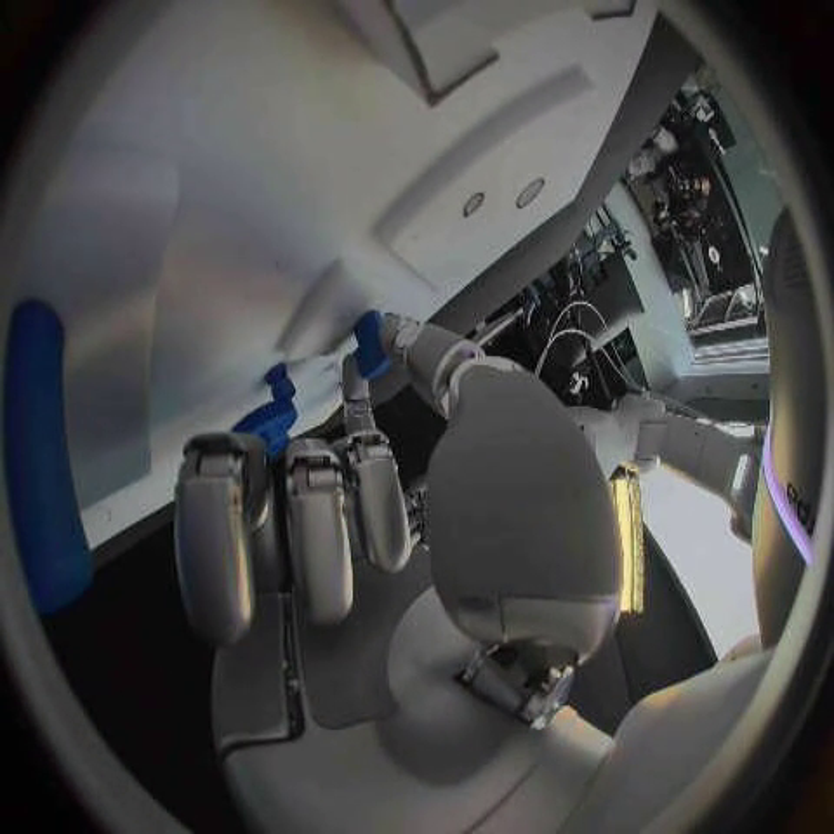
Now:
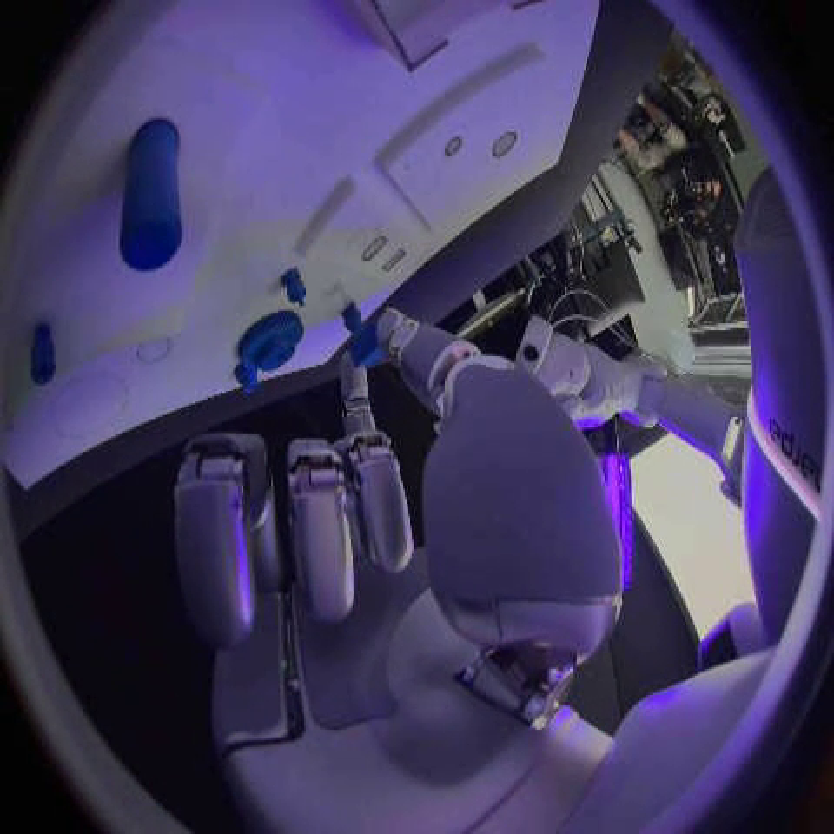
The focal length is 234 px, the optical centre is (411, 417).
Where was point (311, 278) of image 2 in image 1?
[303, 365]
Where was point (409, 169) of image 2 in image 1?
[417, 239]
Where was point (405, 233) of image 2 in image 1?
[410, 301]
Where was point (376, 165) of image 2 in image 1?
[375, 236]
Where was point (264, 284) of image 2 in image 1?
[247, 385]
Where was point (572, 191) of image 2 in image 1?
[582, 221]
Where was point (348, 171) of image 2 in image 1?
[337, 252]
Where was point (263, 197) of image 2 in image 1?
[224, 309]
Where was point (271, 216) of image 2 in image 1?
[241, 324]
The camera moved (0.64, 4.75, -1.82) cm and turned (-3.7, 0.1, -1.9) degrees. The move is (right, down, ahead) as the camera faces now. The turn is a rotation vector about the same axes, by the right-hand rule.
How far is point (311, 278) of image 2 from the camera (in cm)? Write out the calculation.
Same point in image 1: (303, 365)
Lens distortion: too large to triangulate
Depth ≈ 16.2 cm
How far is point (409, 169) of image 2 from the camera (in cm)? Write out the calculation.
Same point in image 1: (417, 239)
Lens distortion: too large to triangulate
Depth ≈ 10.9 cm
